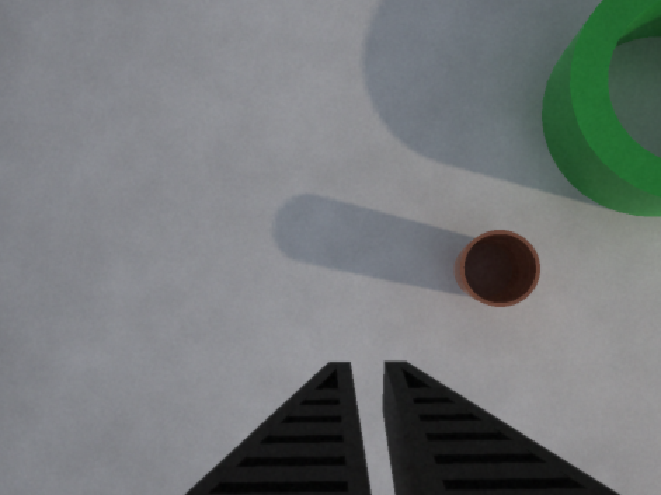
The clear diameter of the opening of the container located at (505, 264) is 1.2 in.
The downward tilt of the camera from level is 83 degrees.
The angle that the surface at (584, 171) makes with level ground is 90 degrees.
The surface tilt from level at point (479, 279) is 0 degrees.
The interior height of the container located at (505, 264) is 1.7 in.
